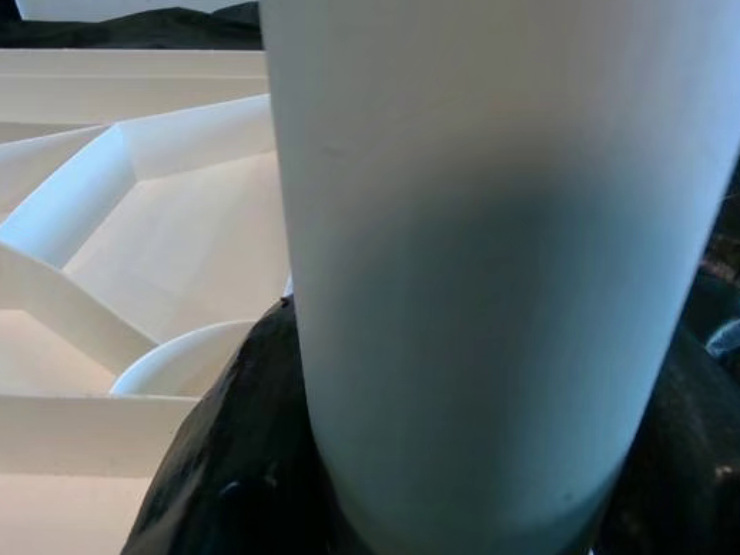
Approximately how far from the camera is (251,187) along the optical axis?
9.35 inches

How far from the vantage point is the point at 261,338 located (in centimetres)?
6.9

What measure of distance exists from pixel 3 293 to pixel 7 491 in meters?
0.08

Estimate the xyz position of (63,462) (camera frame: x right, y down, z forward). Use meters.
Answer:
(-0.068, 0.041, 0.131)

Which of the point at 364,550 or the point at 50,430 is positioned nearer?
the point at 364,550

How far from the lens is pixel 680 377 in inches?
2.36

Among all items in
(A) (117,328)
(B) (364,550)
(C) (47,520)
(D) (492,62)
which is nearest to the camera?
(D) (492,62)

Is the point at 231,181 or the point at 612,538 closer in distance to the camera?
the point at 612,538

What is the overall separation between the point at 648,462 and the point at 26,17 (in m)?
0.62

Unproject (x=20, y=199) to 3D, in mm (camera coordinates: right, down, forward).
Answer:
(-132, -30, 220)

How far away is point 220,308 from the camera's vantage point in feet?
0.58

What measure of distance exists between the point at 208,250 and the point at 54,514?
0.10 meters

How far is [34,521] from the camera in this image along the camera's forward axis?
12.1 centimetres

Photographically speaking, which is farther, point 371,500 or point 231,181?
point 231,181

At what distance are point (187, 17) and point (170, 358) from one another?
39.6 cm

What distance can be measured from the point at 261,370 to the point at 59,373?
0.392 ft

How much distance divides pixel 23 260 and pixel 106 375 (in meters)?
0.07

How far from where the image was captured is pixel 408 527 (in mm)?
59

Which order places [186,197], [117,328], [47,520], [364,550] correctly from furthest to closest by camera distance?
1. [186,197]
2. [117,328]
3. [47,520]
4. [364,550]

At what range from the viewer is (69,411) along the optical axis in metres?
0.14

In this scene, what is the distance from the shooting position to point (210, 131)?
0.813ft

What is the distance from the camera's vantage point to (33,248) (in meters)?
0.20

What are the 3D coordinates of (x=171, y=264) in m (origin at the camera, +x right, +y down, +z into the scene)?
(-0.068, -0.005, 0.199)
